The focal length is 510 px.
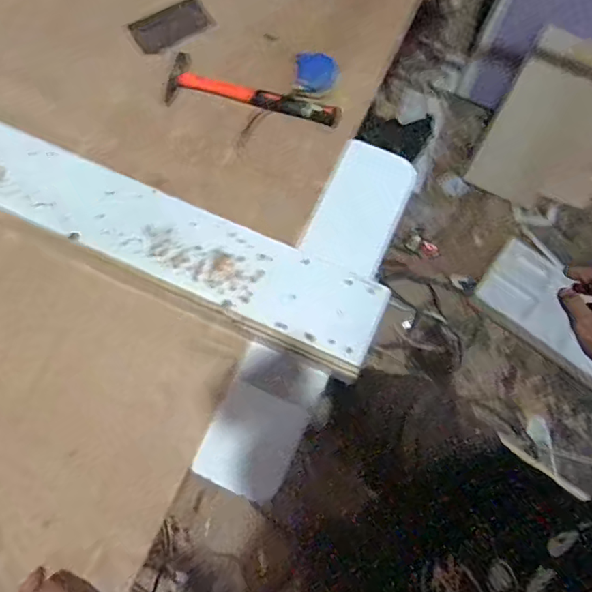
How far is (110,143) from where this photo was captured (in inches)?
30.73

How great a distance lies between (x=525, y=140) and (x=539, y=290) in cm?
50.5

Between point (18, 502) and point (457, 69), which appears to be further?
point (457, 69)

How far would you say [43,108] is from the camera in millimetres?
831

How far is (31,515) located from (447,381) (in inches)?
44.51

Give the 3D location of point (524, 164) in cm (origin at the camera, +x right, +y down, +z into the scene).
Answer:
(73.3, -42.2, 165.1)

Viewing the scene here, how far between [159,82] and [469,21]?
3.825 ft

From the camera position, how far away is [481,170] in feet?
5.569

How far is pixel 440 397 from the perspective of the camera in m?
0.736

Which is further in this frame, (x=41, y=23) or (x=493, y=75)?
(x=493, y=75)

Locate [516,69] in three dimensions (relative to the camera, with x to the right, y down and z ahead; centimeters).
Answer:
(65.4, -67.0, 152.2)

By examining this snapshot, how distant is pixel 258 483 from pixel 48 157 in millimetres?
562

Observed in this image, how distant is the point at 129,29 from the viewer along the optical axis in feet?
2.811

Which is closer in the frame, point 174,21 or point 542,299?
point 174,21

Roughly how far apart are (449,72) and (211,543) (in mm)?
1575

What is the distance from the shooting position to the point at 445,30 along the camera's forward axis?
161.8 centimetres

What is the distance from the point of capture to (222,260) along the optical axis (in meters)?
0.722

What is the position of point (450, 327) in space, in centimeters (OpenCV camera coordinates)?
(44.9, 9.2, 149.4)

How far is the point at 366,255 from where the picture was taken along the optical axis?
72.8 cm

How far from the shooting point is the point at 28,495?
0.654 meters

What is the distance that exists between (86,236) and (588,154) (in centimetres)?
146.9

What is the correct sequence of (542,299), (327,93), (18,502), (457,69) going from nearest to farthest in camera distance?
(18,502) < (327,93) < (542,299) < (457,69)

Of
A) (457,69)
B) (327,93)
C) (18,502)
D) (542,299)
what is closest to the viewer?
(18,502)
